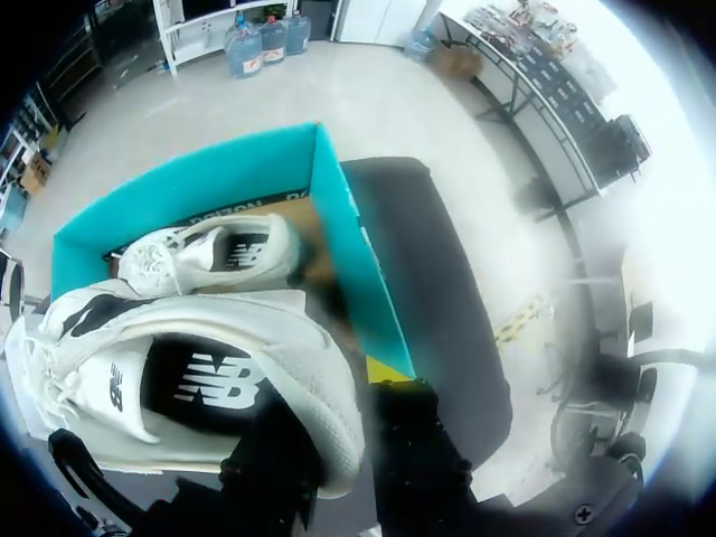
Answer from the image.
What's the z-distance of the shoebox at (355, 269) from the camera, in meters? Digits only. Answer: 0.244
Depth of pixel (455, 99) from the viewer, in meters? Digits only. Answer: 1.700
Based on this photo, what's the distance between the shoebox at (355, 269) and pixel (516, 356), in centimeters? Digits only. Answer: 167.0
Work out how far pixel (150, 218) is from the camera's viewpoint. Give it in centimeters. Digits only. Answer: 23.0
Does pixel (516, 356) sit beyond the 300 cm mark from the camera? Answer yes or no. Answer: no
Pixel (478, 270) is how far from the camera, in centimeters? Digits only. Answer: 133.1
